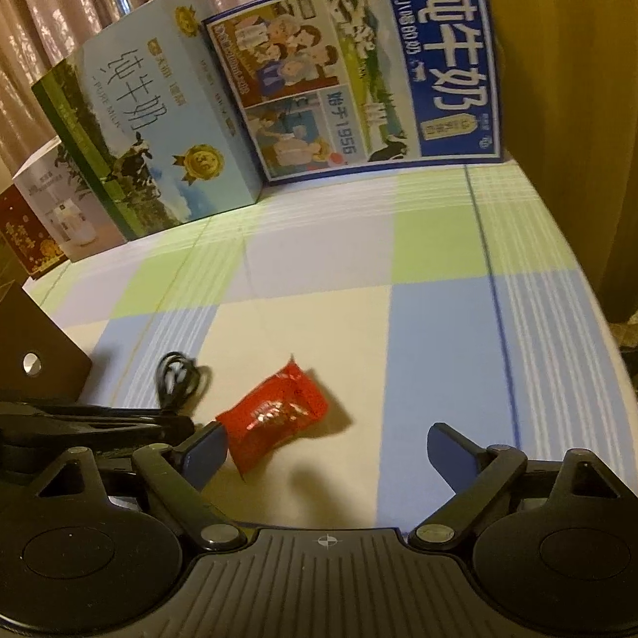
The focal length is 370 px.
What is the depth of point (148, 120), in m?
0.31
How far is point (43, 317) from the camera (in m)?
0.25
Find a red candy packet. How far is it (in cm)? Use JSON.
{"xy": [277, 412], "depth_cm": 19.8}
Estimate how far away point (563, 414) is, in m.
0.18
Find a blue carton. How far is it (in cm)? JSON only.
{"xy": [358, 84], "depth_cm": 30.5}
